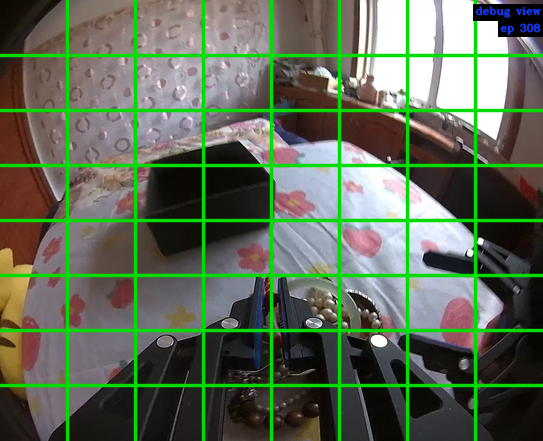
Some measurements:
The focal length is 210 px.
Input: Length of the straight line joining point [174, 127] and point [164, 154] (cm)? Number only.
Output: 89.6
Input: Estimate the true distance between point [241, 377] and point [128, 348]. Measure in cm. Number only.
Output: 10.3
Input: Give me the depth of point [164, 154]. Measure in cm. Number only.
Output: 100.7
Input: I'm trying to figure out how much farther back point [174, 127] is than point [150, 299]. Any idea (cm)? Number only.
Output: 148.4
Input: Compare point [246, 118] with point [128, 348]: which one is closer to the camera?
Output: point [128, 348]
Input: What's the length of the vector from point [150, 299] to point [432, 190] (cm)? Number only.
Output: 164.7
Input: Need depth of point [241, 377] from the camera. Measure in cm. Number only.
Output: 10.9
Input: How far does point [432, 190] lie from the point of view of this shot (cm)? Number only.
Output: 115.5
